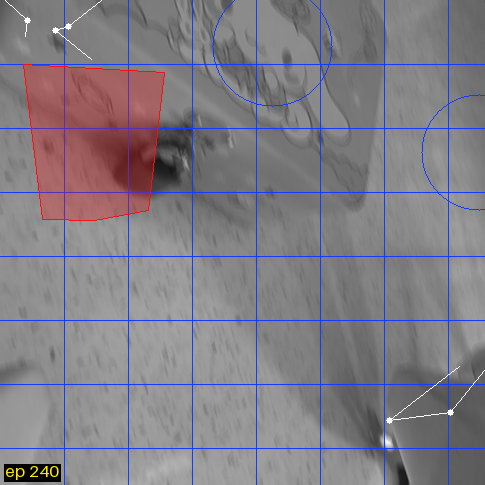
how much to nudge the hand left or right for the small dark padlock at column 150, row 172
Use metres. 0.031 metres left
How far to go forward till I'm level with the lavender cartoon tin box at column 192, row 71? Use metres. 0.082 metres
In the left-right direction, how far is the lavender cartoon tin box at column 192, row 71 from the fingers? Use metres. 0.010 metres left
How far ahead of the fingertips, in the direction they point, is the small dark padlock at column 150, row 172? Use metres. 0.105 metres
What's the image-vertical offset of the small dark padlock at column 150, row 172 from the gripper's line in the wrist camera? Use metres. 0.020 metres up
